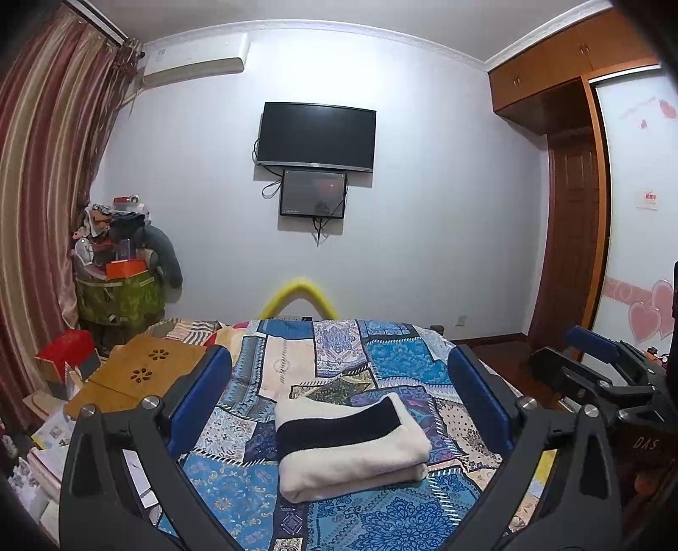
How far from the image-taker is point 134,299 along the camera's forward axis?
3.831ft

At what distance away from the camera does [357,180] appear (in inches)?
63.60

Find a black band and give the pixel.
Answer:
(345, 429)

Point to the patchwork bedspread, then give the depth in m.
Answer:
(339,365), 0.793 m

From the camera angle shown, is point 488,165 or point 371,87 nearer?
point 371,87

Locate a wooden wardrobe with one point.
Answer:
(572, 237)

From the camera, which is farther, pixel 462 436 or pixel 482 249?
pixel 482 249

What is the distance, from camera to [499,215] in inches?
71.30

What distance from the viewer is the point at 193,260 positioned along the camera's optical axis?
1570 mm

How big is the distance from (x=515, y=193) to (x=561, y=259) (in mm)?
715

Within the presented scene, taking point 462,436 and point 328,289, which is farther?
point 328,289

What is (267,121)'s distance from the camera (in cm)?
139.4

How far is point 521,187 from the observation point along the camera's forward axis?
1792mm

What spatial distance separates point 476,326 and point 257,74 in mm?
2619

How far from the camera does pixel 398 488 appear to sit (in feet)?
0.891

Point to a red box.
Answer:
[68, 352]

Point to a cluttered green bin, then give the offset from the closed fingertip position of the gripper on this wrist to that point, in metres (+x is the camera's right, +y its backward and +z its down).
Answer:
[119,297], offset (-1.274, -0.967, 0.104)

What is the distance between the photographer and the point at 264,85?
139.1 centimetres

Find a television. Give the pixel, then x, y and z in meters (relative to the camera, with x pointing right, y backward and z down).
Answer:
(316, 136), at (-0.148, -1.459, -0.851)

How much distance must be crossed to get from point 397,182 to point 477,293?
1105 mm

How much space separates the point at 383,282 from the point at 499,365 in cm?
117.7

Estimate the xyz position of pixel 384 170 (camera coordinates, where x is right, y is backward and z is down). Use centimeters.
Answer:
(29.5, -162.4, -68.3)

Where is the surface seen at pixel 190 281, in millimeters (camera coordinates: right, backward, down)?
(-1032, -1594, 54)
